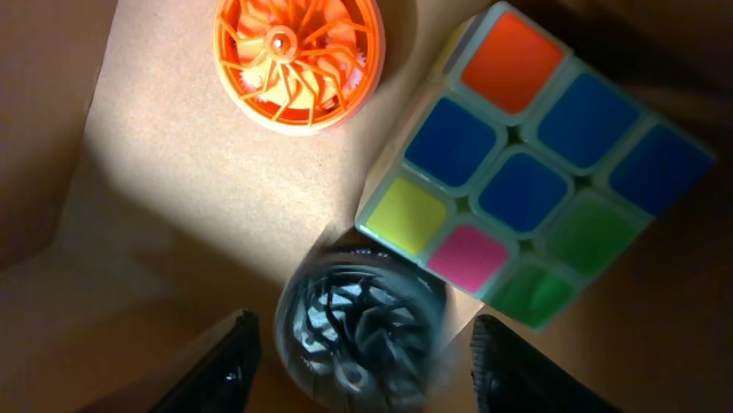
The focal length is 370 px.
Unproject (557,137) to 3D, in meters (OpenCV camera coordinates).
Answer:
(0.045, -0.016, 0.086)

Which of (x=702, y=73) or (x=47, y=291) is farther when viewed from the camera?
(x=47, y=291)

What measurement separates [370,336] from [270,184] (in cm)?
6.9

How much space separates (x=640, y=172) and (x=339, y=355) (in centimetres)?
10.2

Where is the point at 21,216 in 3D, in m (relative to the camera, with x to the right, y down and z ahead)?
(-0.133, 0.004, 0.143)

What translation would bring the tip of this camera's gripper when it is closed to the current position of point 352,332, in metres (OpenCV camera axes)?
(-0.003, 0.008, 0.030)

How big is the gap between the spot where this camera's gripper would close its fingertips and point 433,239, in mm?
32

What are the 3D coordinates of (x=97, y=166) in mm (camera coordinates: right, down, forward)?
(-111, -16, 154)

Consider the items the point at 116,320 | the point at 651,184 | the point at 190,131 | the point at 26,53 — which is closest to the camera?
the point at 651,184

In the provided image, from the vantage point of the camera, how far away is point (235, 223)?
0.514 ft

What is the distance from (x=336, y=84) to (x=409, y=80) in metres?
0.032

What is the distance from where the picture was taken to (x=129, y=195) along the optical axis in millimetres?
158

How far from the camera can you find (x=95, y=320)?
0.161 metres

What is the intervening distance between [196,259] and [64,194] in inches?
2.45

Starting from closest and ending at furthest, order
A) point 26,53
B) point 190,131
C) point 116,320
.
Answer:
1. point 26,53
2. point 190,131
3. point 116,320

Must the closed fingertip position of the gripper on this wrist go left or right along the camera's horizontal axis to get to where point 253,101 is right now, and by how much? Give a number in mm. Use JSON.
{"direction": "left", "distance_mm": 34}

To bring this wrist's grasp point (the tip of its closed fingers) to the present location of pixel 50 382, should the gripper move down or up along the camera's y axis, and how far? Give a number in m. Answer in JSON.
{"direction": "down", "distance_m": 0.030}

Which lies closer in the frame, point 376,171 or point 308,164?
point 376,171

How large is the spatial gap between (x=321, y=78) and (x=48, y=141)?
10.8cm

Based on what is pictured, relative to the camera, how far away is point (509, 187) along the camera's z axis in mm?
89

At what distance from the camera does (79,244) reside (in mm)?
169

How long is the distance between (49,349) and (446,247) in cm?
15.7

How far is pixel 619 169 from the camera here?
87mm

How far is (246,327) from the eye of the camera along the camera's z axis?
0.096 metres

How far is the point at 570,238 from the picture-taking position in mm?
93

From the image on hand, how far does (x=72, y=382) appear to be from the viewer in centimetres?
13.9

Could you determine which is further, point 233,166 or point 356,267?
point 233,166
